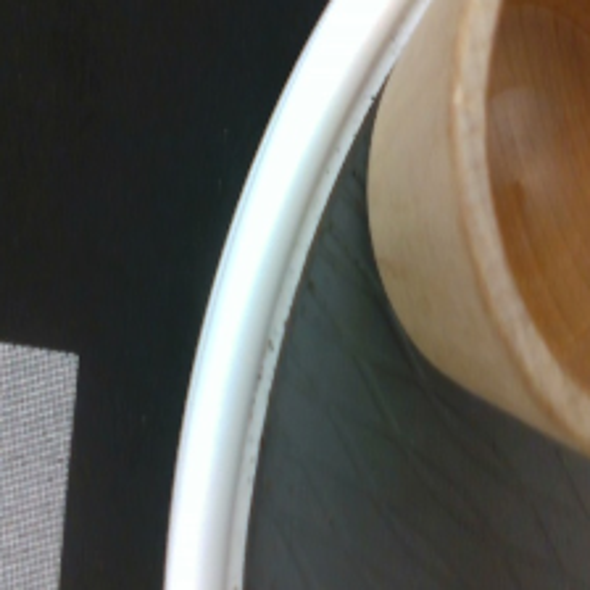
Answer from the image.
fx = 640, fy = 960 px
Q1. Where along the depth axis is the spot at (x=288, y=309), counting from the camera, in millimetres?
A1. 146 mm

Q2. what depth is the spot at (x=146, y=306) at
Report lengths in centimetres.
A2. 32.3 cm

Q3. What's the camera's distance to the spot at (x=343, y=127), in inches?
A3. 5.8 in

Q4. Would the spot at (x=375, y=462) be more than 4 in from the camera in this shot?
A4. Yes

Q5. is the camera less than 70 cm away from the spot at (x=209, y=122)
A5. Yes

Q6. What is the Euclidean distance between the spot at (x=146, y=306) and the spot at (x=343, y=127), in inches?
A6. 7.8 in

